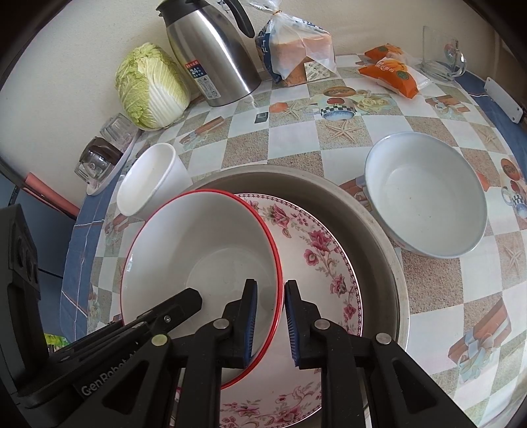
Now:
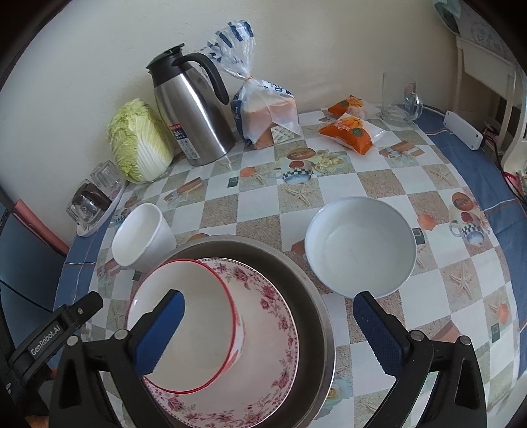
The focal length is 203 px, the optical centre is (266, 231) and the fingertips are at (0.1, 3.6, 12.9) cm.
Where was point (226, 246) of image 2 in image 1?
[261, 179]
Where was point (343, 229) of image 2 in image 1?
[403, 169]
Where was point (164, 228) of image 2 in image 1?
[178, 167]
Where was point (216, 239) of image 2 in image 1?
[248, 170]
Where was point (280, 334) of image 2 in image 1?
[333, 302]
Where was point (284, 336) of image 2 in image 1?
[340, 304]
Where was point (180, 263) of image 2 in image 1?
[203, 195]
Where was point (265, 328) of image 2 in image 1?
[313, 293]
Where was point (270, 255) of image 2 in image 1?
[321, 188]
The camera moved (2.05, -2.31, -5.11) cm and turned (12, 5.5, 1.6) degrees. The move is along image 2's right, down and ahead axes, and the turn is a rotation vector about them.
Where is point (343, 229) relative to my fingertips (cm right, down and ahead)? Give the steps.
Match in image 1: (403, 169)
Lens distortion: too large to triangulate
Estimated depth ≈ 21.7 cm
Right of the camera ≈ 8.6 cm
Down from the camera ≈ -0.3 cm
From the fingertips = (right, down, depth) − fingertips = (8.6, -0.3, 21.7) − (0.1, 3.6, 12.9) = (8.5, -3.9, 8.8) cm
Between the fingers? no
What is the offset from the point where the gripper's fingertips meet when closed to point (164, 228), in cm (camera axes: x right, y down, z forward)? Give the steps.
Match in image 1: (178, 167)
Lens distortion: too large to triangulate
Estimated depth ≈ 26.9 cm
Right of the camera ≈ -14.9 cm
Down from the camera ≈ -0.5 cm
From the fingertips = (right, down, depth) − fingertips = (-14.9, -0.5, 26.9) − (0.1, 3.6, 12.9) = (-15.0, -4.1, 14.0) cm
Between the fingers? no
